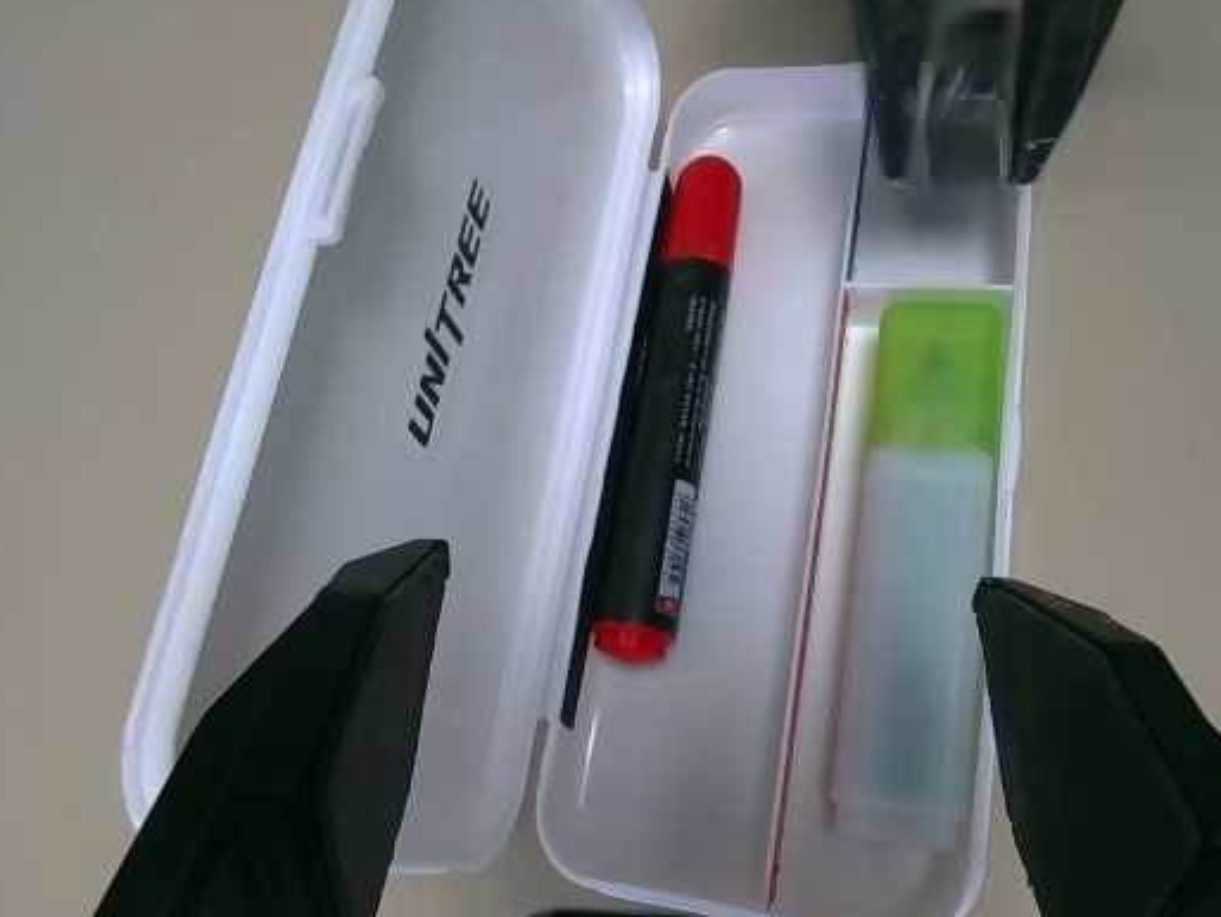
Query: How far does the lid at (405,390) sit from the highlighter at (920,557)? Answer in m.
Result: 0.107 meters
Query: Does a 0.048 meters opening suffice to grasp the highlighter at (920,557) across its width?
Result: yes
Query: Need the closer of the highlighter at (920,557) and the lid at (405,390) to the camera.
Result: the lid
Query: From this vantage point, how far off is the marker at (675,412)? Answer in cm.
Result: 20.8 centimeters
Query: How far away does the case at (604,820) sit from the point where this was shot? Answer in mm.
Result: 195 millimeters
